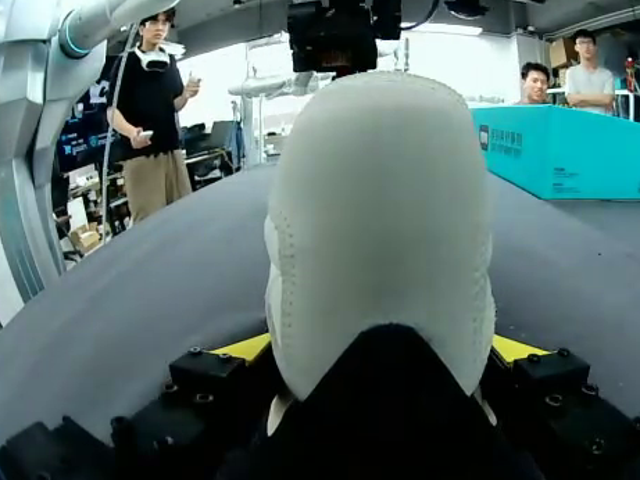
> Hey, which is nearer the camera, the surface at x=152, y=143 or the surface at x=314, y=396?
The surface at x=314, y=396
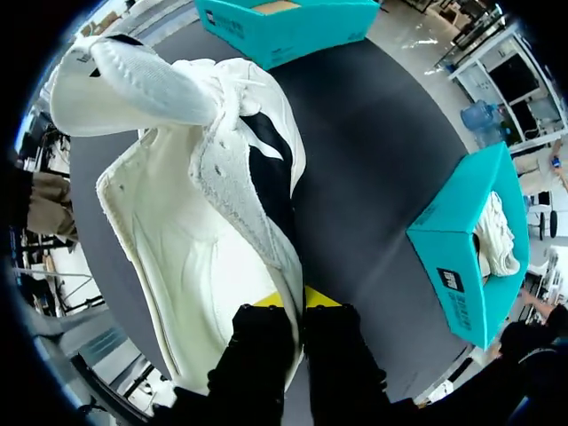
> Hey, which is nearer the camera, the surface at x=301, y=321 or the surface at x=401, y=82?
The surface at x=301, y=321
